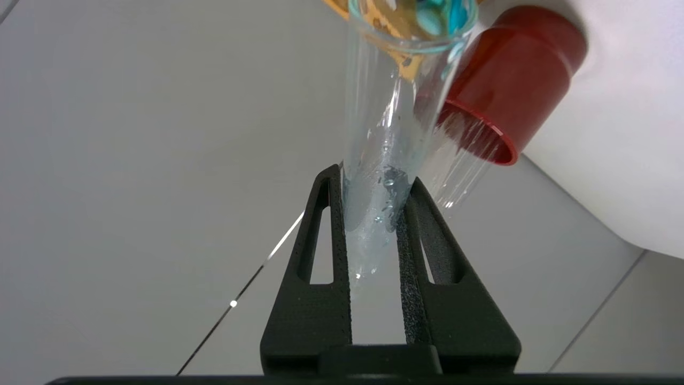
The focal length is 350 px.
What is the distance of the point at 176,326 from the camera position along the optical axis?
17.76 inches

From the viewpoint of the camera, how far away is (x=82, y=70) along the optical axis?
0.401 m

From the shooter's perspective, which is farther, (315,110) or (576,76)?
(315,110)

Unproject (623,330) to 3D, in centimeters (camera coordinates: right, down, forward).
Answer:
(41.2, 20.3, 49.4)

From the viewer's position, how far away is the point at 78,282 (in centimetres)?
43.5

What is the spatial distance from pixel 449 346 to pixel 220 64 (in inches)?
16.72

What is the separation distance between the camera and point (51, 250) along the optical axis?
0.428 m

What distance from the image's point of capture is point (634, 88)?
24.1cm

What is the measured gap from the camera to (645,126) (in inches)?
10.44

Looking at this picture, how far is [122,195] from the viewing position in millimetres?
426

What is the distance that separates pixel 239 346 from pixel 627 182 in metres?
0.491

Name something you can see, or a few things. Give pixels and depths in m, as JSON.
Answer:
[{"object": "red cup", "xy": [507, 80], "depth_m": 0.223}]

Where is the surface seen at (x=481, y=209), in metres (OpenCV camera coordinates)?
(0.193, 0.026, 0.463)

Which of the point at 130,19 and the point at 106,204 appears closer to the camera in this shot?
the point at 130,19

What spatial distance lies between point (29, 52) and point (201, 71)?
0.192 m

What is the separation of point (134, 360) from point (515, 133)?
51.8 centimetres

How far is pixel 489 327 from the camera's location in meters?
0.070

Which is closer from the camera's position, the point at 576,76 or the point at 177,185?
the point at 576,76
